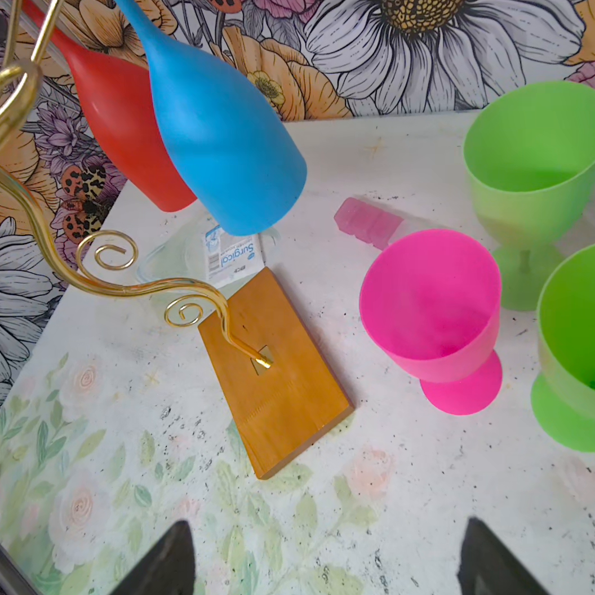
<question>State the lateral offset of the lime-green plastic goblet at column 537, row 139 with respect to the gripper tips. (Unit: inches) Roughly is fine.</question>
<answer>About 6 in right, I think.</answer>
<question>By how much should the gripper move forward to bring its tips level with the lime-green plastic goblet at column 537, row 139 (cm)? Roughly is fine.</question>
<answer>Around 24 cm forward.</answer>
